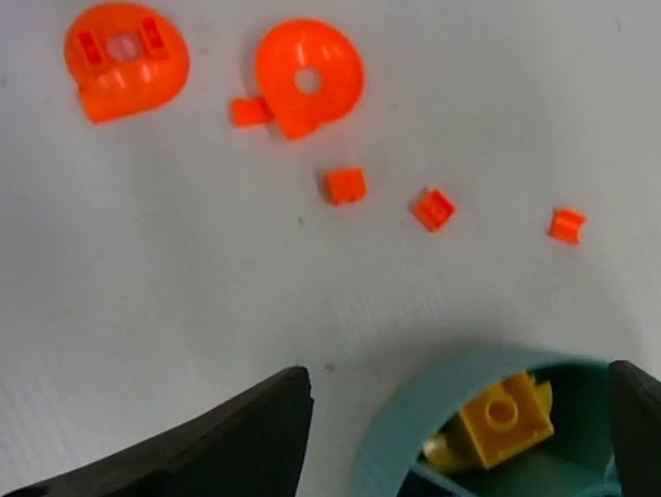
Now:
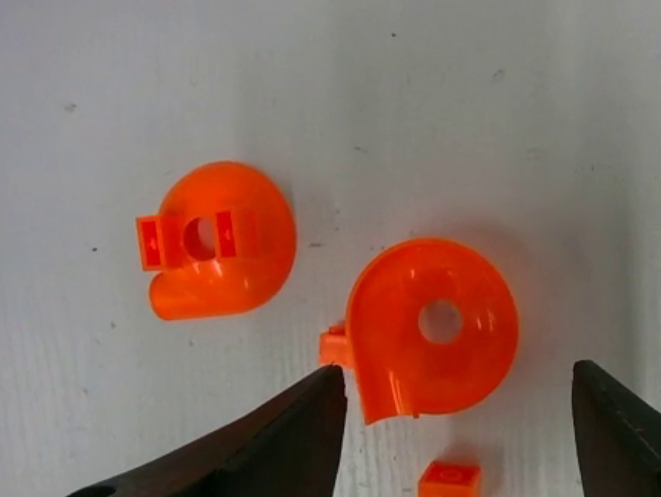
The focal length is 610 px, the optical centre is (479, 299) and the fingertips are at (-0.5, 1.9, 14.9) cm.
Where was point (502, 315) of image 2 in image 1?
[353, 59]
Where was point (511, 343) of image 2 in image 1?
[361, 74]
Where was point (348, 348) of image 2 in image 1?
[255, 105]
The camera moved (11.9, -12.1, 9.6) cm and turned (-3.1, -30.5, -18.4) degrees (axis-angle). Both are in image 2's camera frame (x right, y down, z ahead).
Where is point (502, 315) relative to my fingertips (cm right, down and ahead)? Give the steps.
Match in image 1: (353, 59)
Lens distortion: small
Without the rotation = (353, 59) rotated by (3.1, 30.5, 18.4) degrees = (782, 27)
Parallax in y = 27 - 315 = -288 px
Pixels from centre = 27 - 299 = -272 px
Depth = (focal length × move down - pixels from centre × move ahead) / parallax = (610 × (-12.1) - (-272) × 9.6) / (-288) = (-7381 - (-2611.2)) / (-288) = -4769.8 / (-288) = 16.6 cm
Right of the camera = (x - centre x) × depth / focal length = (502 - 479) × 16.6 / 610 = 0.6 cm
Down from the camera = (y - centre y) × depth / focal length = (315 - 299) × 16.6 / 610 = 0.4 cm
From the fingertips = (right, down, depth) - fingertips = (0.6, 0.4, 16.6) - (-0.5, 1.9, 14.9) = (1.1, -1.5, 1.7) cm
Would the fingertips close on that exact spot? no
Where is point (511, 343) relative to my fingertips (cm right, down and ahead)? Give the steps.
Match in image 1: (361, 74)
Lens distortion: small
Without the rotation = (361, 74) rotated by (3.1, 30.5, 18.4) degrees = (785, 44)
Parallax in y = 44 - 343 = -299 px
Pixels from centre = 44 - 299 = -255 px
Depth = (focal length × move down - pixels from centre × move ahead) / parallax = (610 × (-12.1) - (-255) × 9.6) / (-299) = (-7381 - (-2448)) / (-299) = -4933 / (-299) = 16.5 cm
Right of the camera = (x - centre x) × depth / focal length = (511 - 479) × 16.5 / 610 = 0.9 cm
Down from the camera = (y - centre y) × depth / focal length = (343 - 299) × 16.5 / 610 = 1.2 cm
From the fingertips = (right, down, depth) - fingertips = (0.9, 1.2, 16.5) - (-0.5, 1.9, 14.9) = (1.4, -0.7, 1.6) cm
Would the fingertips close on that exact spot? no
